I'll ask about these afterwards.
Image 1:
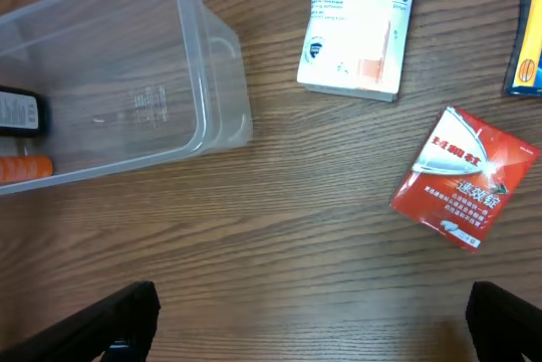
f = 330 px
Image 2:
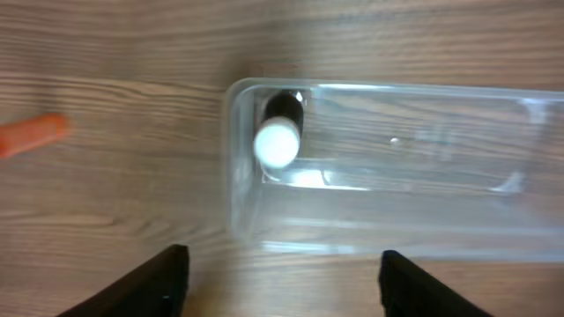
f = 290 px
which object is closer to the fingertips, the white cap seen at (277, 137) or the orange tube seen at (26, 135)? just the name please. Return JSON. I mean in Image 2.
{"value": "white cap"}
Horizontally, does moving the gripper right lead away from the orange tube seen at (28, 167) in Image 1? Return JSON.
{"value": true}
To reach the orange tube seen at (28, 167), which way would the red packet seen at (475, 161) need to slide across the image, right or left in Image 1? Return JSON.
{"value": "left"}
